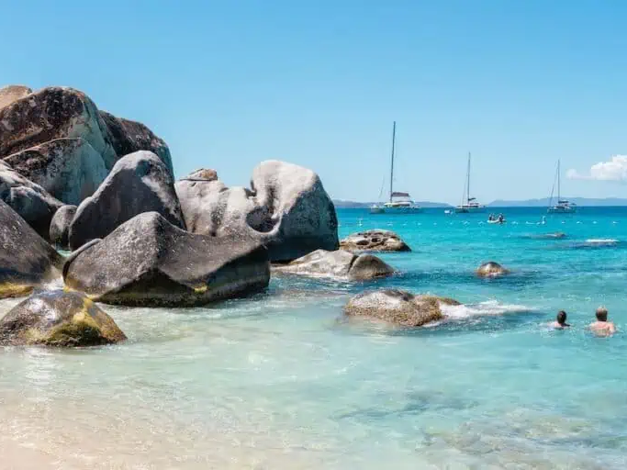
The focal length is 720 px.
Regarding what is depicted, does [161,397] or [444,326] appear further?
[444,326]

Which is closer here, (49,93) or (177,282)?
(177,282)

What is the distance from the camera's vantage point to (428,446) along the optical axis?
19.5 ft

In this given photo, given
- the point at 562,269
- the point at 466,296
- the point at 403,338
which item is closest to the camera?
the point at 403,338

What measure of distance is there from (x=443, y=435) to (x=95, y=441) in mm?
2904

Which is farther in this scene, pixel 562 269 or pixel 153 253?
pixel 562 269

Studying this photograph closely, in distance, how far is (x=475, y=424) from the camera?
651 centimetres

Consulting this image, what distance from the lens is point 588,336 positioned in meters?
11.1

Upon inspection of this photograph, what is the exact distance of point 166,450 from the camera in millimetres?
5529

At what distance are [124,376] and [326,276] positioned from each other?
11029 mm

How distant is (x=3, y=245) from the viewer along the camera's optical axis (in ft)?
39.9

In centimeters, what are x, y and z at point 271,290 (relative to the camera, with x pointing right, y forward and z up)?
(-90, 1517, -118)

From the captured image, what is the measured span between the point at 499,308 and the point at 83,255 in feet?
25.6

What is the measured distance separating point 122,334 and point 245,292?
194 inches

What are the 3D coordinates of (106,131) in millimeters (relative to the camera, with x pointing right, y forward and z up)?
(-10409, 35588, 5205)

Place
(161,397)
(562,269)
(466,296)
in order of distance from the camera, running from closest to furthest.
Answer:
(161,397) → (466,296) → (562,269)

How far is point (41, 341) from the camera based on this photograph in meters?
8.60

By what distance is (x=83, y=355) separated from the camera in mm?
8373

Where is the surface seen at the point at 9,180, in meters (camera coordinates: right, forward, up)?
(-10.76, 24.84, 1.93)

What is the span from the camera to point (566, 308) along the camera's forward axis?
14189 mm

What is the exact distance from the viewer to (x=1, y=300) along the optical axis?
37.5 feet

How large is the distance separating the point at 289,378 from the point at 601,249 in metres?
29.8

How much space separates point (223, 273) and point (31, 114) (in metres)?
22.6
